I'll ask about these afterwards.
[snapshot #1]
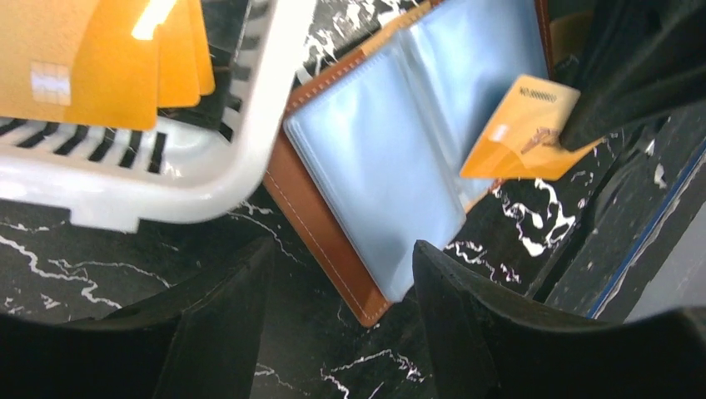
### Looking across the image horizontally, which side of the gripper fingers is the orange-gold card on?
right

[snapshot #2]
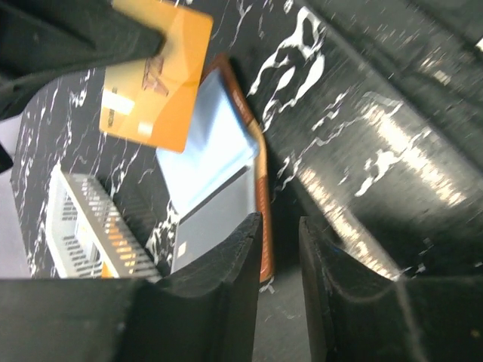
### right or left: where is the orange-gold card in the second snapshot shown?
left

